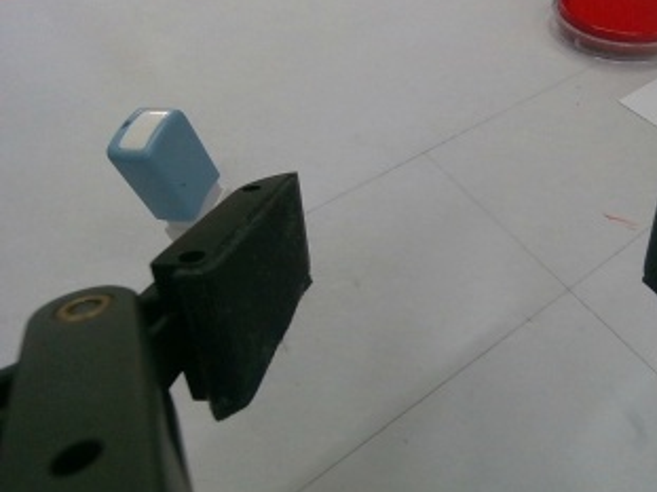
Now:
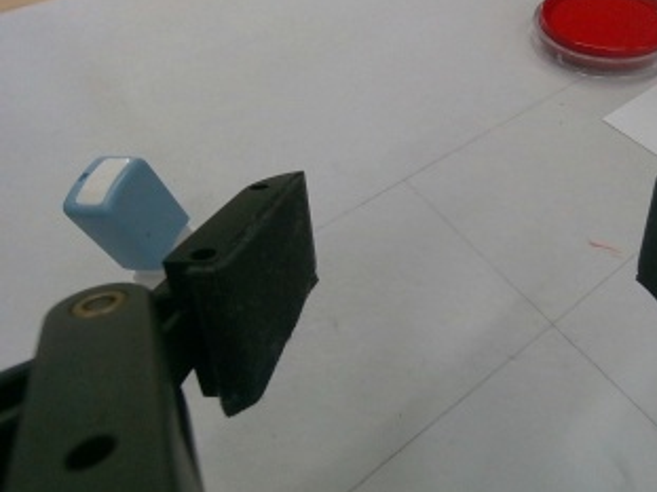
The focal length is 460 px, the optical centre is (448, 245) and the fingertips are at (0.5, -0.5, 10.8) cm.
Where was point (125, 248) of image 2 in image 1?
[161, 196]
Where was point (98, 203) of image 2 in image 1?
[140, 149]
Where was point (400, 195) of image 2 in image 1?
[420, 167]
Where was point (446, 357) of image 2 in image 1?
[465, 317]
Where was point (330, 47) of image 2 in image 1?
[352, 27]
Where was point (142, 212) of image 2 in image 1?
[179, 163]
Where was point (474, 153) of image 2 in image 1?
[492, 129]
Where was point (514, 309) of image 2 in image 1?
[531, 274]
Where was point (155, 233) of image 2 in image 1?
[190, 184]
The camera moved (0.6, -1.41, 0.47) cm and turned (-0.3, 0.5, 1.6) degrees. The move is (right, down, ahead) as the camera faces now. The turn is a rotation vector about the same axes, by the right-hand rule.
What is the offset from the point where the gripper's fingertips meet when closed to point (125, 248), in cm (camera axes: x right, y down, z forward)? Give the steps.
Match in image 1: (161, 196)
Lens distortion: small
With the camera's turn undone = (161, 196) rotated by (0.3, -0.5, -1.6) degrees = (154, 201)
Shift in y = 201 - 248 = -47 px
Pixels from centre = 201 - 245 = -44 px
Depth = (focal length * move down - pixels from centre * move ahead) / shift = (460 * (-1.41) - (-44) * 0.47) / (-47) = (-648.6 - (-20.68)) / (-47) = -627.92 / (-47) = 13.4 cm
Right of the camera = (x - centre x) * depth / focal length = (125 - 448) * 13.4 / 460 = -9.4 cm
Down from the camera = (y - centre y) * depth / focal length = (248 - 245) * 13.4 / 460 = 0.1 cm
Offset = (right, down, depth) - fingertips = (-9.4, 0.1, 13.4) - (0.5, -0.5, 10.8) = (-9.9, 0.6, 2.6) cm
Between the fingers? no
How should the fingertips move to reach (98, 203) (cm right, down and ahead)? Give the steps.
Match in image 1: (140, 149)
Lens distortion: small
With the camera's turn undone = (140, 149) rotated by (0.3, -0.5, -1.6) degrees = (131, 155)
Shift in y = 155 - 203 = -48 px
Pixels from centre = 155 - 245 = -90 px
Depth = (focal length * move down - pixels from centre * move ahead) / shift = (460 * (-1.41) - (-90) * 0.47) / (-48) = (-648.6 - (-42.3)) / (-48) = -606.3 / (-48) = 12.6 cm
Right of the camera = (x - centre x) * depth / focal length = (98 - 448) * 12.6 / 460 = -9.6 cm
Down from the camera = (y - centre y) * depth / focal length = (203 - 245) * 12.6 / 460 = -1.2 cm
Offset = (right, down, depth) - fingertips = (-9.6, -1.2, 12.6) - (0.5, -0.5, 10.8) = (-10.1, -0.7, 1.8) cm
Between the fingers? no
